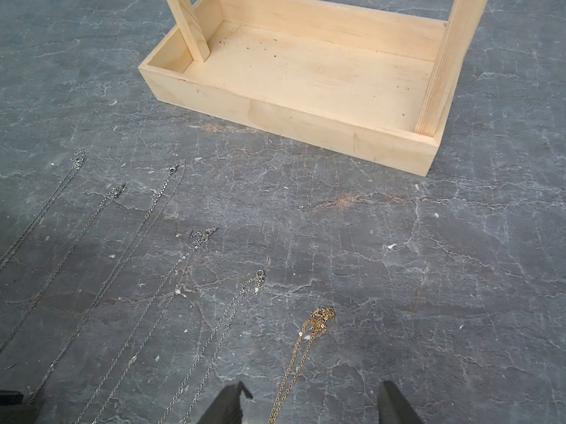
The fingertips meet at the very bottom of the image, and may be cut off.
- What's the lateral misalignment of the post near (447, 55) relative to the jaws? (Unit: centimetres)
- Right 9.1 cm.
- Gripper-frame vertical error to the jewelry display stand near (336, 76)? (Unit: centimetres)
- Up 10.2 cm.
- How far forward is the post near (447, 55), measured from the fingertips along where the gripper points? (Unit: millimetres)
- 163 mm.
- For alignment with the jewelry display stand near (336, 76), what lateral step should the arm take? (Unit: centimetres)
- Right 2.8 cm.
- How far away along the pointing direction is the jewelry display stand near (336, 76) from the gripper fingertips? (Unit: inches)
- 11.9 in.
